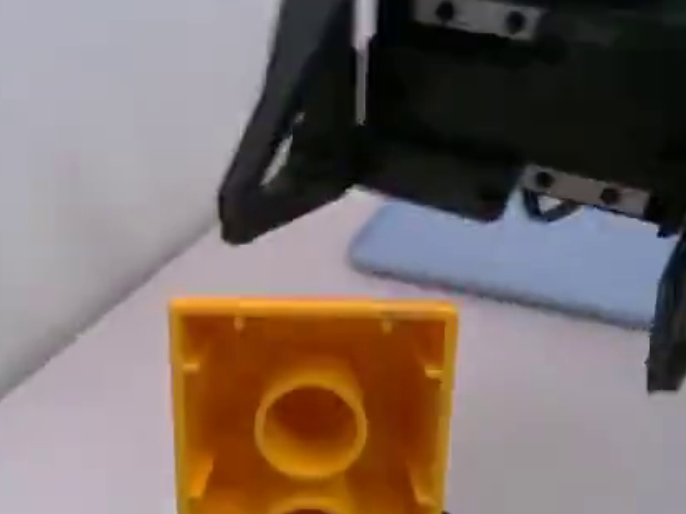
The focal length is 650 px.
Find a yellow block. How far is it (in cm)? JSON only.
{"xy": [313, 402], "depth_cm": 8.5}
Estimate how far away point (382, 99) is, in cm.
20.1
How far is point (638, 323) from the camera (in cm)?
52.2
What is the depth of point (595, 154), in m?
0.18
